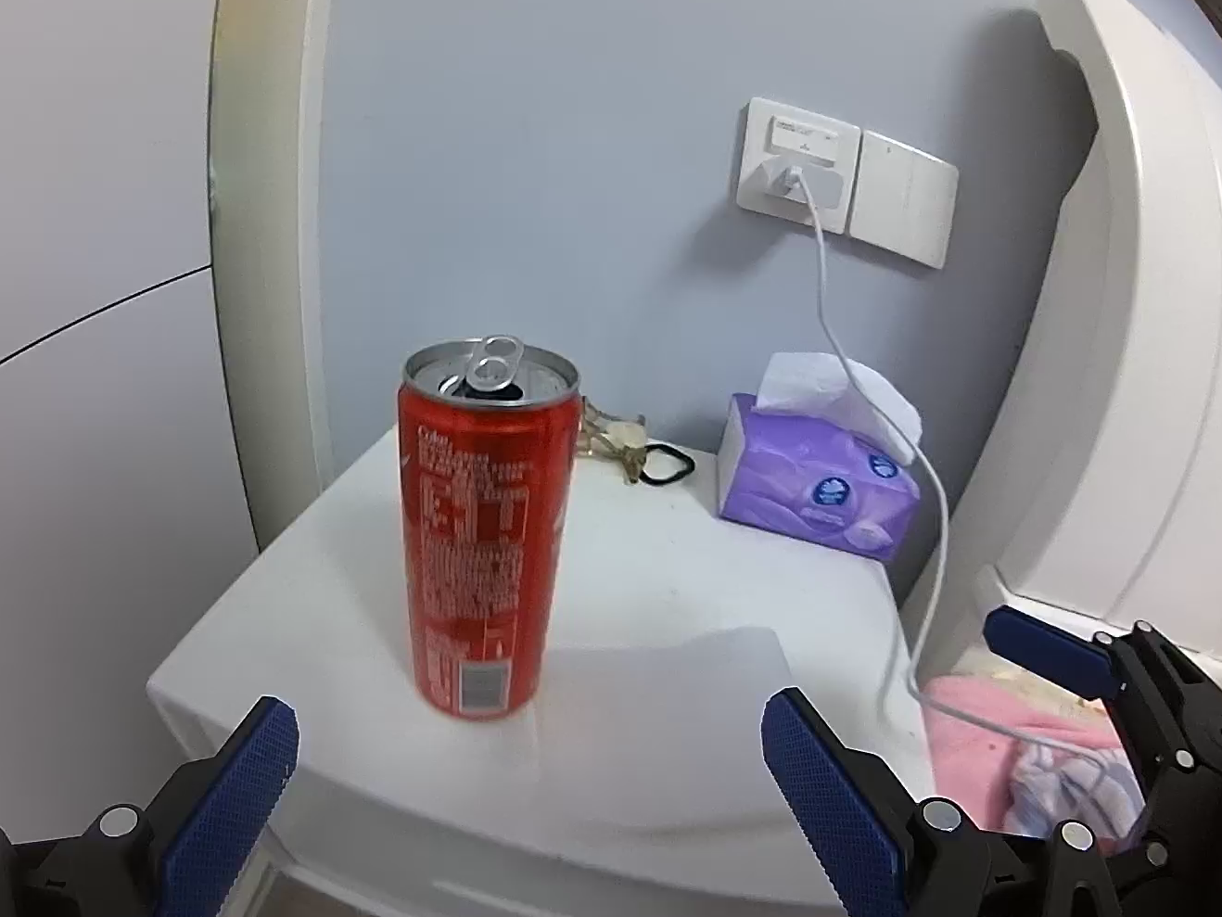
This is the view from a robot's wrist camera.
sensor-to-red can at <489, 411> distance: 6 in.
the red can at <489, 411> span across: 2 in.
